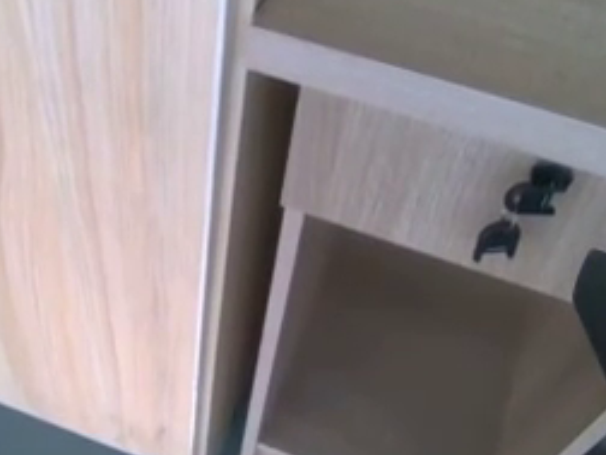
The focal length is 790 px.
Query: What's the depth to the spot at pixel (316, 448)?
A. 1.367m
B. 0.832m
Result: B.
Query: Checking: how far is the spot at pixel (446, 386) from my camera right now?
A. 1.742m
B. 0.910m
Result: B.
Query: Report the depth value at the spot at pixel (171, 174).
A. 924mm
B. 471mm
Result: B.
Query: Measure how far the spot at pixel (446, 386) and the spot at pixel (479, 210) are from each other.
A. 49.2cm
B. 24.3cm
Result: A.
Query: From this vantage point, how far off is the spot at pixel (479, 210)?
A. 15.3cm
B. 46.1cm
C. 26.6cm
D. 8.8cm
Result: B.
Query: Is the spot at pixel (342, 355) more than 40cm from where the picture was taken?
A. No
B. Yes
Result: B.
